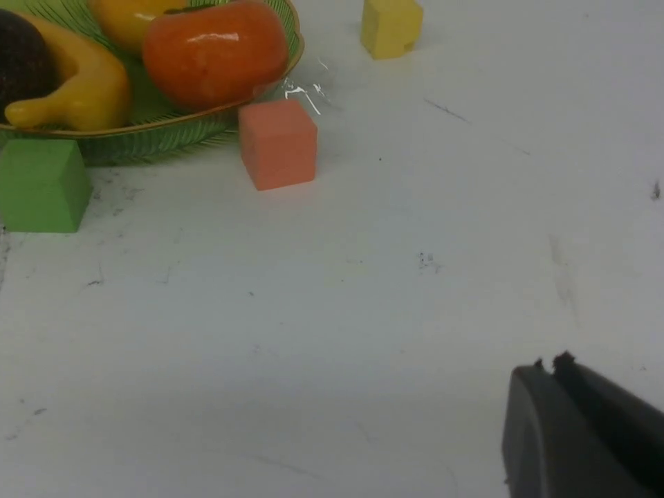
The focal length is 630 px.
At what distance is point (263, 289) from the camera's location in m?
0.297

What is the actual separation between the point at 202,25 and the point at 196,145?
69 mm

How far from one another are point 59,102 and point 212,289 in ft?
0.433

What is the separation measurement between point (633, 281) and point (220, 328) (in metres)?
0.201

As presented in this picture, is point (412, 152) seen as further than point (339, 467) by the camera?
Yes

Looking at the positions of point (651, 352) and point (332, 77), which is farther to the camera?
point (332, 77)

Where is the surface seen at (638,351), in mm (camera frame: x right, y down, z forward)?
(135, 45, 283)

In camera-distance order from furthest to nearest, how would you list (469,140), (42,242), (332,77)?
(332,77), (469,140), (42,242)

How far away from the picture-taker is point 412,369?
10.56 inches

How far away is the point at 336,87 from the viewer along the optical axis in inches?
17.19

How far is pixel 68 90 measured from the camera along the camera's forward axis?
0.333 m

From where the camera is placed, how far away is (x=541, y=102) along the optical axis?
1.414 ft

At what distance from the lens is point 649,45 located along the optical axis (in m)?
0.497

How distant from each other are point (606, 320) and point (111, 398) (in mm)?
221

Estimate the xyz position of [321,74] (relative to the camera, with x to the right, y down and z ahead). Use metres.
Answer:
(-0.008, -0.124, 0.448)

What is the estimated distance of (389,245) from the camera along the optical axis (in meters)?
0.323

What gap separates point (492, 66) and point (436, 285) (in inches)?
9.07

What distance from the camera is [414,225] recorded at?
336 millimetres

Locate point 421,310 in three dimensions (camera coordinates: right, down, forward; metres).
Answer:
(0.042, 0.029, 0.293)

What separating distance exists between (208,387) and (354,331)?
0.227 feet

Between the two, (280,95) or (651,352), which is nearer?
(651,352)

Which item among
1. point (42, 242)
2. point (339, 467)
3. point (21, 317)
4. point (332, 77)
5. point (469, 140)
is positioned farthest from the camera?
point (332, 77)

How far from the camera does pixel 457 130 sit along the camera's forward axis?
1.329 ft
